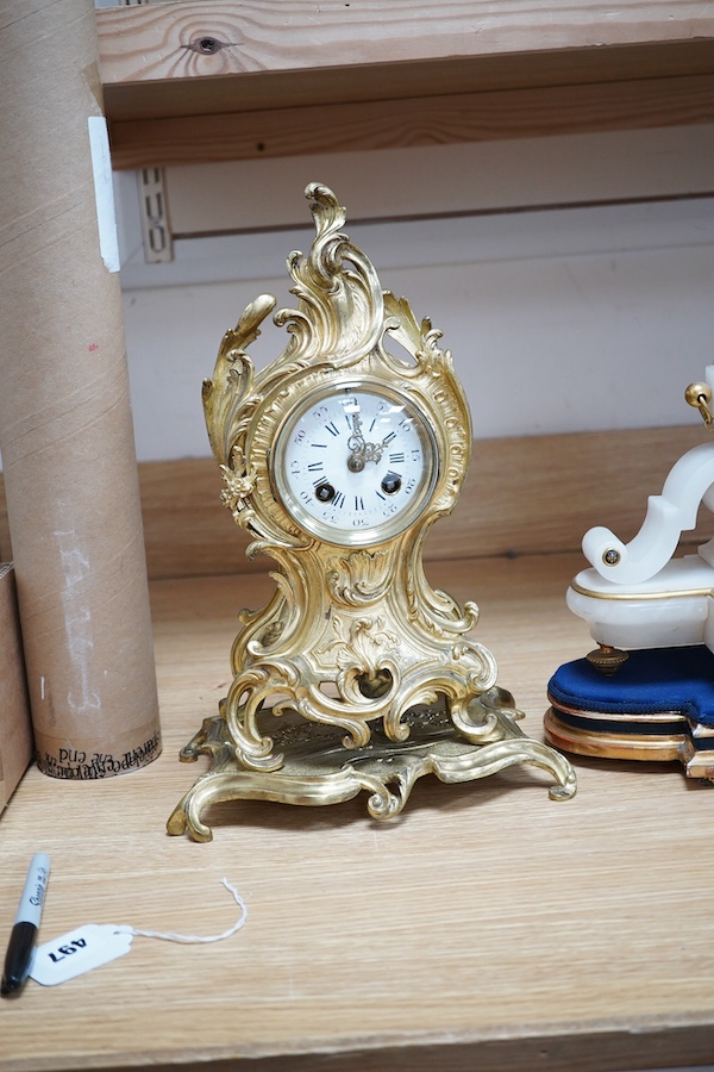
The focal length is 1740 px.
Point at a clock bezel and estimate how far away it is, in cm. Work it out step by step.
Location: (388, 523)
Edge pixels: (311, 536), (407, 386)
Apparent span = √((407 − 311)² + (536 − 386)²) = 178 px
Physical span ≈ 9.4 cm
Distance = focal length × physical span / apparent span = 1740 × 9.4 / 178 = 91.9 cm
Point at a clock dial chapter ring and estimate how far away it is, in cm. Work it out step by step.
Location: (356, 462)
Edge pixels: (304, 528), (408, 396)
Apparent span = √((408 − 304)² + (528 − 396)²) = 168 px
Physical span ≈ 8.9 cm
Distance = focal length × physical span / apparent span = 1740 × 8.9 / 168 = 92.2 cm
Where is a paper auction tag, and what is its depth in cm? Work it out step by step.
Location: (108, 945)
Edge pixels: (30, 968), (246, 909)
Apparent span = √((246 − 30)² + (968 − 909)²) = 224 px
Physical span ≈ 10.7 cm
Distance = focal length × physical span / apparent span = 1740 × 10.7 / 224 = 83.1 cm
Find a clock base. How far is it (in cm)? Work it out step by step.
Location: (363, 764)
Edge pixels: (185, 796), (559, 753)
Apparent span = √((559 − 185)² + (796 − 753)²) = 376 px
Physical span ≈ 20.4 cm
Distance = focal length × physical span / apparent span = 1740 × 20.4 / 376 = 94.4 cm
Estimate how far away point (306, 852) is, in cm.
90.6
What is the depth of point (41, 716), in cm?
99.8
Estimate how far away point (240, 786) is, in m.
0.93
